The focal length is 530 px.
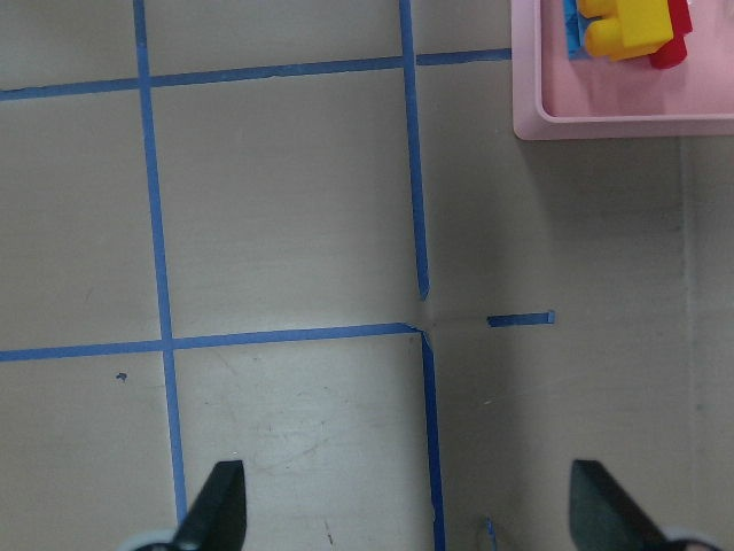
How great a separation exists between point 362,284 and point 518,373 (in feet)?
0.540

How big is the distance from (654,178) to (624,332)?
0.141 m

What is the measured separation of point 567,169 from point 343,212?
0.672 ft

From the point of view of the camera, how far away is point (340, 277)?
0.487 metres

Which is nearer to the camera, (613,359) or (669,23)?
(669,23)

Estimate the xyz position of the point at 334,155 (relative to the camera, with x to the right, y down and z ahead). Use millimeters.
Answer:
(-32, -111, 482)

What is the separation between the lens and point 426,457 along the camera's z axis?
493 mm

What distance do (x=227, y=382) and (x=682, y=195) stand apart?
447mm

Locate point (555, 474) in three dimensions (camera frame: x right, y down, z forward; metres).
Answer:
(0.171, 0.182, 0.491)

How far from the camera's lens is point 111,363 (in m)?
0.494

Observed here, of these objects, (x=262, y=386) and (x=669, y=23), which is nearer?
(x=669, y=23)

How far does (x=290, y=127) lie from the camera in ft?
1.579

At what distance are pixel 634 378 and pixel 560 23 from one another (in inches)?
12.79

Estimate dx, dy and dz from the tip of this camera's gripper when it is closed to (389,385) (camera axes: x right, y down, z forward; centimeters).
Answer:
(0.5, 4.2, 33.0)

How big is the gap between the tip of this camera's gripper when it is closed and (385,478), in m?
0.358

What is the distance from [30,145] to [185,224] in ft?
0.526

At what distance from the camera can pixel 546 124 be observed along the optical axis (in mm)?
390

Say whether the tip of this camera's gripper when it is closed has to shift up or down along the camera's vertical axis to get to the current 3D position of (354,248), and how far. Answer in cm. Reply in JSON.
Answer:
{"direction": "up", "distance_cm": 8.4}

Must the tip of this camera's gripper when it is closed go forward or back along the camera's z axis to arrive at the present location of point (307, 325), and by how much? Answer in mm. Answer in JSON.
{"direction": "forward", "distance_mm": 329}

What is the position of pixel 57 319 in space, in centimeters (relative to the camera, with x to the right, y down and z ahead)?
(-29.0, 3.9, 49.4)

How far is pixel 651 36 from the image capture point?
0.403 meters

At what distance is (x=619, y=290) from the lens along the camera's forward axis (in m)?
0.482

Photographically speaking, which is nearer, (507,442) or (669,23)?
(669,23)

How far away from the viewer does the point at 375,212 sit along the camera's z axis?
1.586 ft

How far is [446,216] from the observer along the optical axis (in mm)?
482
